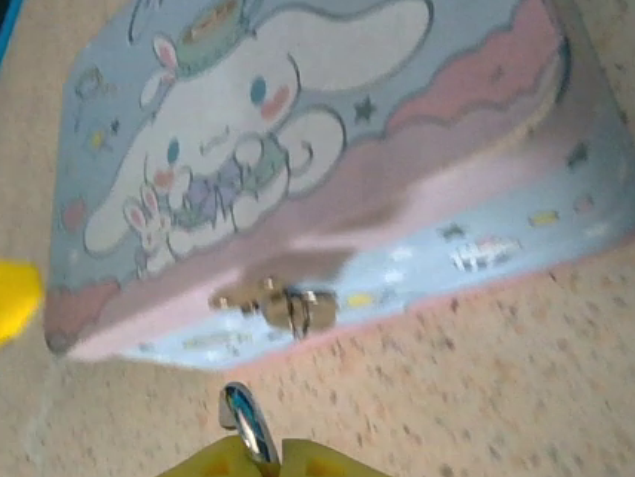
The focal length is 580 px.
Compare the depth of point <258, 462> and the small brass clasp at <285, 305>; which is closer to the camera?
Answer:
Point <258, 462>.
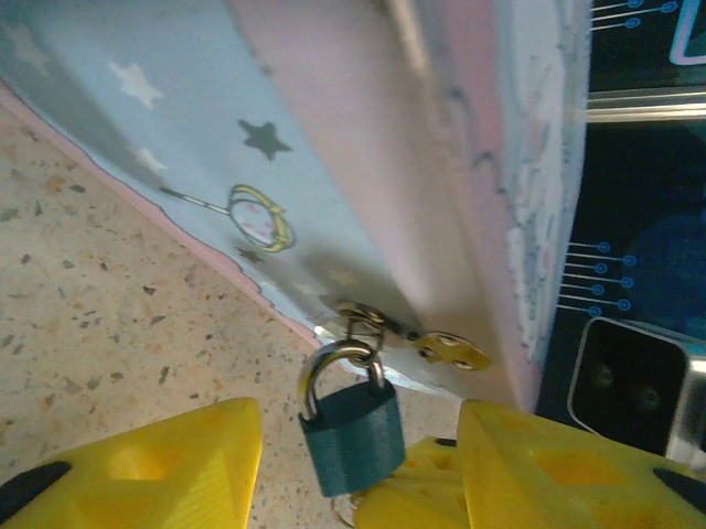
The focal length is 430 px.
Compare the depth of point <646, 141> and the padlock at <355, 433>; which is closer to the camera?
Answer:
The padlock at <355, 433>.
